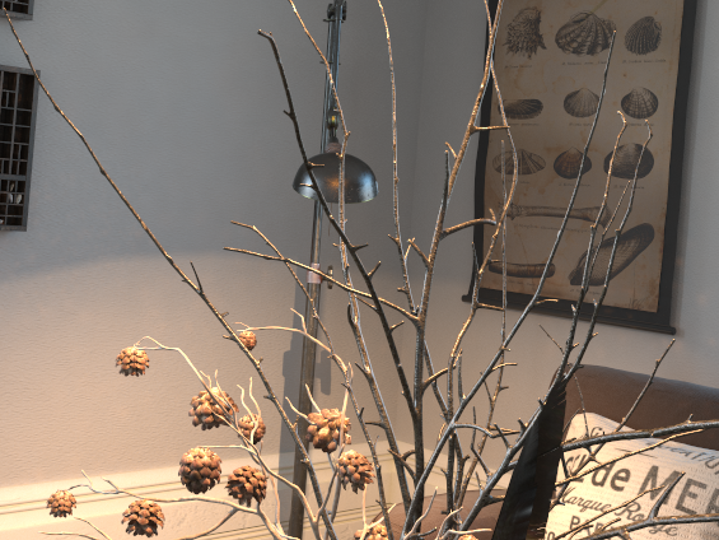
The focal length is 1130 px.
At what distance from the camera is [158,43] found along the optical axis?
3176mm

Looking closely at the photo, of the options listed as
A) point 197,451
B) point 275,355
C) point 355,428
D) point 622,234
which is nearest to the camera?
point 197,451

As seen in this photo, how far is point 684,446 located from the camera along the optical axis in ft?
7.64

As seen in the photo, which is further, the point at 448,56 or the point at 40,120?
the point at 448,56

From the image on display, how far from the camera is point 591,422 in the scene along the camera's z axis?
249 cm

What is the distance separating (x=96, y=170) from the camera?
10.1 ft

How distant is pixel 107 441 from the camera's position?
10.5 feet

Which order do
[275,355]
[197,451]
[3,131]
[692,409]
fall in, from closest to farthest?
[197,451] → [692,409] → [3,131] → [275,355]

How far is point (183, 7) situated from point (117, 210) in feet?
2.02

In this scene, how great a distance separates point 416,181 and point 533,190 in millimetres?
557

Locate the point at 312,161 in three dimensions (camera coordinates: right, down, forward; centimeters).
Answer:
(-8, -19, 194)

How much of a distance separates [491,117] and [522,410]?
0.93m

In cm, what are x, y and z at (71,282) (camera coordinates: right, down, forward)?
(-78, 3, 307)

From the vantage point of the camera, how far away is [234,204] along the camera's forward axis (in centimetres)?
341

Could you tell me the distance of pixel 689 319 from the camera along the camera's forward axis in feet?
10.2

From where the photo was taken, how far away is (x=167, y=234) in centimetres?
326

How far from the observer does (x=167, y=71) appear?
3.21 meters

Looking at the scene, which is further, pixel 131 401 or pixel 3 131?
pixel 131 401

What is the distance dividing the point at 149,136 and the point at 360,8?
0.90 m

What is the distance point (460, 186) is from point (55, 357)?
1432mm

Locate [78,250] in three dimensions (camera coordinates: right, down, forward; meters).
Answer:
(-0.76, -0.05, 3.08)

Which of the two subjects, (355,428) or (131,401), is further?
(355,428)

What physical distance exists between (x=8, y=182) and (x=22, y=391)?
1.85ft
